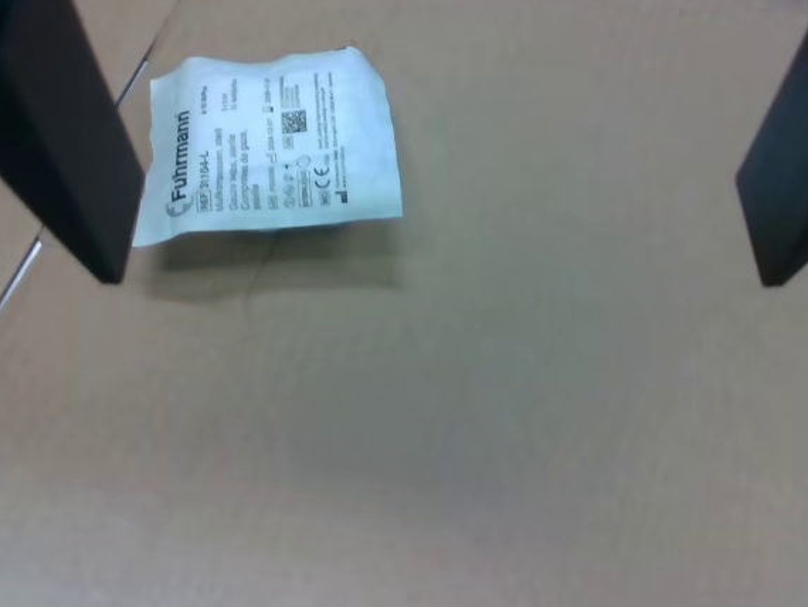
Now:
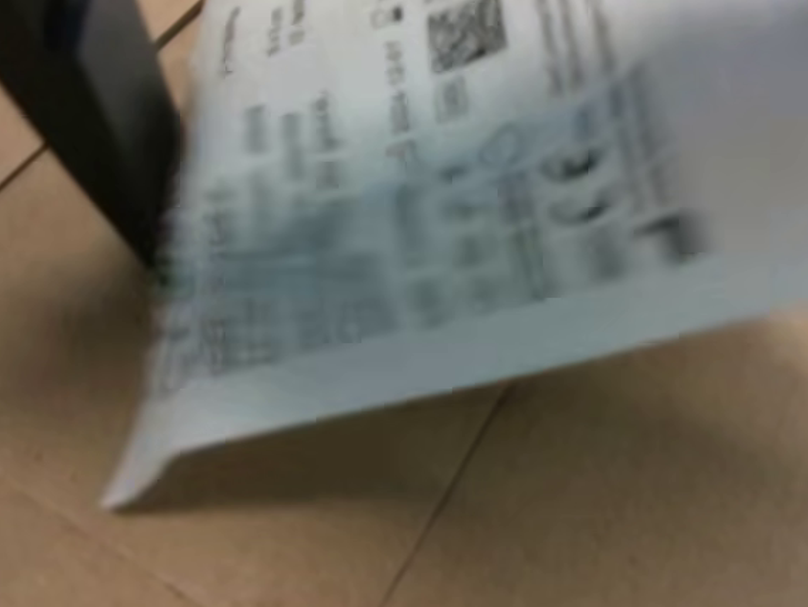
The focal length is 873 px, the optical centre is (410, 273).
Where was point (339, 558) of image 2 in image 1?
[233, 278]
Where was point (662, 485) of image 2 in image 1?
[338, 243]
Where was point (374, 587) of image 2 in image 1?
[245, 285]
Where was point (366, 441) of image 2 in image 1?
[237, 242]
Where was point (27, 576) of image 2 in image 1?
[134, 295]
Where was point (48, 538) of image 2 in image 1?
[137, 284]
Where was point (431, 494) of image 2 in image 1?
[261, 256]
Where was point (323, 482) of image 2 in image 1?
[224, 257]
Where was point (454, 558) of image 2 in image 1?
[270, 273]
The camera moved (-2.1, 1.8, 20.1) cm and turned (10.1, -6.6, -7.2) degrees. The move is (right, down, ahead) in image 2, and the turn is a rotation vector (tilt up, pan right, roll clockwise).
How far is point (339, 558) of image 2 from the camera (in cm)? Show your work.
Match in image 1: (233, 278)
Lens distortion: small
Corrected for the turn = (233, 278) rotated by (-10.1, 6.6, 7.2) degrees = (325, 416)
Parallax in y = 416 - 558 = -142 px
Pixels from centre = 416 - 273 = 143 px
Depth = (focal length · move down - pixels from centre · move ahead) / parallax = (873 · 1.8 - 143 · 20.1) / (-142) = (1571.4 - 2874.3) / (-142) = -1302.9 / (-142) = 9.2 cm
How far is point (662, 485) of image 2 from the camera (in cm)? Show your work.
Match in image 1: (338, 243)
Lens distortion: small
Corrected for the turn = (338, 243) rotated by (-10.1, 6.6, 7.2) degrees = (433, 395)
Parallax in x = 433 - 662 = -229 px
Pixels from centre = 433 - 410 = 23 px
Depth = (focal length · move right - pixels from centre · move ahead) / parallax = (873 · (-2.1) - 23 · 20.1) / (-229) = (-1833.3 - 462.3) / (-229) = -2295.6 / (-229) = 10.0 cm
